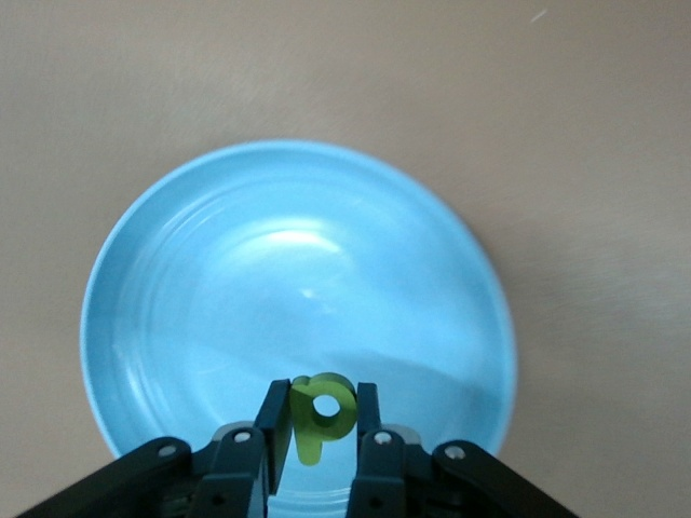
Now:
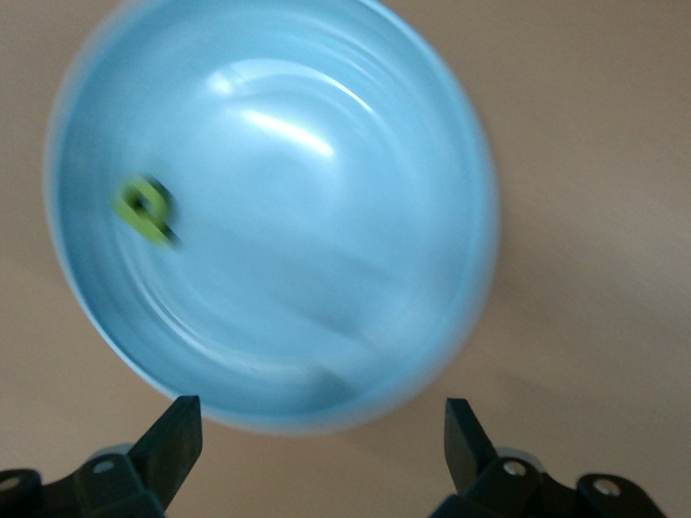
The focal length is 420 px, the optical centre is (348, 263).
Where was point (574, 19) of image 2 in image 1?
[562, 160]
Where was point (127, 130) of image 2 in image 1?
[153, 285]
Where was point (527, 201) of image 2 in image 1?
[540, 320]
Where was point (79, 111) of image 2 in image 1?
[108, 277]
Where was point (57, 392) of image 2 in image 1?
out of view
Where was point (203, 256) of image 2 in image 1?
[233, 395]
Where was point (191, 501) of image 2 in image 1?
out of view
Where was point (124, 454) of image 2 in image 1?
on the gripper
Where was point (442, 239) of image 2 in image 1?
[465, 367]
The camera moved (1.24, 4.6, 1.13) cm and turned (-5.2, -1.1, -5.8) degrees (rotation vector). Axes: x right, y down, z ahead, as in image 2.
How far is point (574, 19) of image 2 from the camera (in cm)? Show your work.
Same point in image 1: (562, 160)
Lens distortion: small
Corrected for the turn = (562, 160) rotated by (5.2, 1.1, 5.8) degrees = (589, 141)
Disparity in y = 141 − 19 = 122 px
Pixels from centre = 141 − 263 = -122 px
Depth = (focal length × move down − pixels from centre × move ahead) ÷ disparity = (420 × 4.6 − (-122) × 1.13) ÷ 122 = (1932 − (-137.86)) ÷ 122 = 2069.86 ÷ 122 = 17.0 cm
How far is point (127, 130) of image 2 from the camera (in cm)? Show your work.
Same point in image 1: (153, 285)
Lens distortion: small
Corrected for the turn = (153, 285) rotated by (5.2, 1.1, 5.8) degrees = (163, 228)
Disparity in y = 228 − 130 = 98 px
Pixels from centre = 228 − 263 = -35 px
Depth = (focal length × move down − pixels from centre × move ahead) ÷ disparity = (420 × 4.6 − (-35) × 1.13) ÷ 98 = (1932 − (-39.55)) ÷ 98 = 1971.55 ÷ 98 = 20.1 cm
